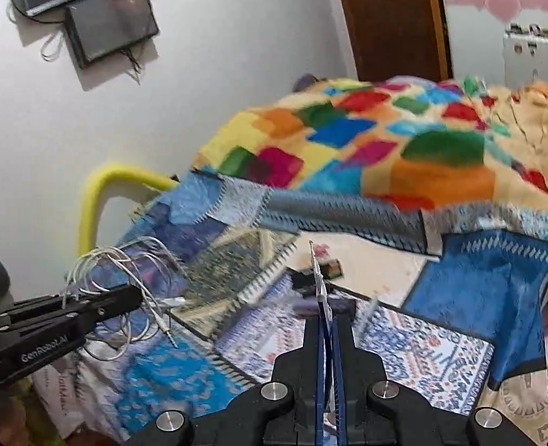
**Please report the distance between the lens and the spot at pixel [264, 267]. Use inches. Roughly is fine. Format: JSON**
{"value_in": 21}

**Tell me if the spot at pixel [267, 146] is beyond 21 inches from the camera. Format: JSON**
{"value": true}

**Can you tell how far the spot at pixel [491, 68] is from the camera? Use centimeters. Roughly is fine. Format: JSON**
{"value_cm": 151}

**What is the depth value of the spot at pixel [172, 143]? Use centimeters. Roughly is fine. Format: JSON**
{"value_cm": 153}

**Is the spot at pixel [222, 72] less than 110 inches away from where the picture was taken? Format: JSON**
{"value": true}

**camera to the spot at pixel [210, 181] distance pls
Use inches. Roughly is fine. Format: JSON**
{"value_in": 35}

